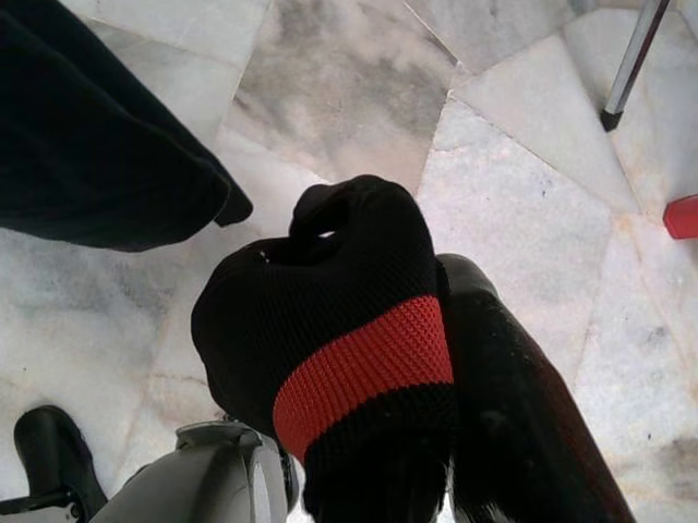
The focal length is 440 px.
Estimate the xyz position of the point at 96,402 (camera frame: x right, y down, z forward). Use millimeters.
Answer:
(-327, 193, 555)

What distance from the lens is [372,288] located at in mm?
63

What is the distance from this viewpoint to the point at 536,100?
690mm

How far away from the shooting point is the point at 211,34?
0.621 m

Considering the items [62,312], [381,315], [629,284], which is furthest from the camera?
[629,284]

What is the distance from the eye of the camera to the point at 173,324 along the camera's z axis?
577 mm

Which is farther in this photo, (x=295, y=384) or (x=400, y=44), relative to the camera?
(x=400, y=44)

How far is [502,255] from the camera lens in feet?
2.151

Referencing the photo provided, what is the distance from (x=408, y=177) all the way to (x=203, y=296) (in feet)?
1.921

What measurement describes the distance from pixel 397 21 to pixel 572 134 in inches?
12.83

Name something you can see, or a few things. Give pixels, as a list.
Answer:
- red band (361,361)

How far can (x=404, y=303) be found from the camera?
61mm

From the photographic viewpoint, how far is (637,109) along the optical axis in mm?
715

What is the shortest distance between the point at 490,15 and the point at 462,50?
7.9 centimetres

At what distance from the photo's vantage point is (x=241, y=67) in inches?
24.51

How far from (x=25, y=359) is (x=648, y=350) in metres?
0.882

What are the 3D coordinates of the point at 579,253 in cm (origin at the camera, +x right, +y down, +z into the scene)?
(35.2, 0.2, 67.6)

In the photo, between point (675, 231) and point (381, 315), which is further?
point (675, 231)
